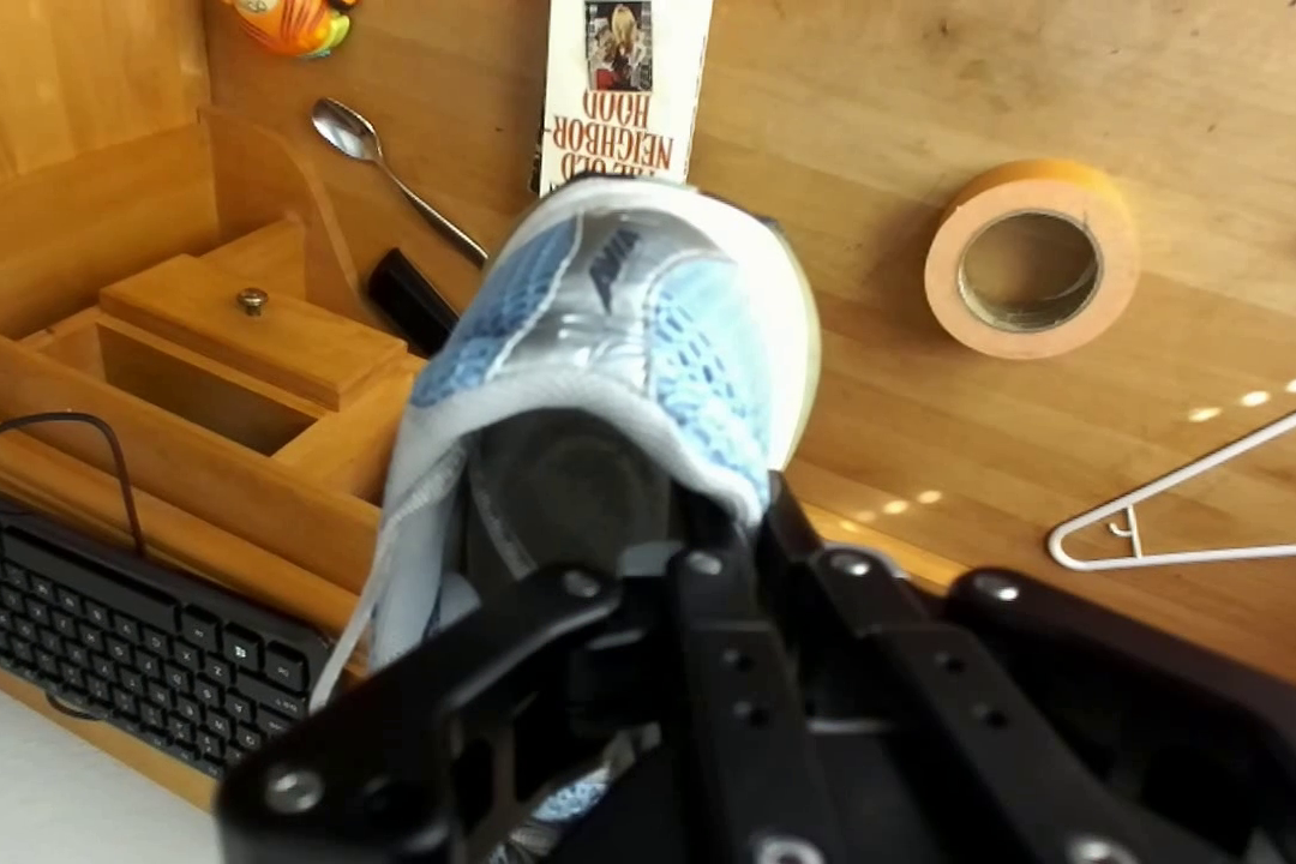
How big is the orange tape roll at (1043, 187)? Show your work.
Physical size ≈ 12.2 cm
Edge pixels: (1032, 161), (1032, 358)
Size in pixels = 358 - 161 = 197 px
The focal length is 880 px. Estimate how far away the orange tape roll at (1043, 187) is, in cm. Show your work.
Distance from the camera = focal length × physical size / size in pixels = 880 × 12.2 / 197 = 54.5 cm
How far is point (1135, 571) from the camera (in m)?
0.660
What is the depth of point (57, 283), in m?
0.713
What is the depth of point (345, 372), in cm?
59.7
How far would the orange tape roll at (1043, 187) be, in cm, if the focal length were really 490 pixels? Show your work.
Distance from the camera = focal length × physical size / size in pixels = 490 × 12.2 / 197 = 30.3 cm
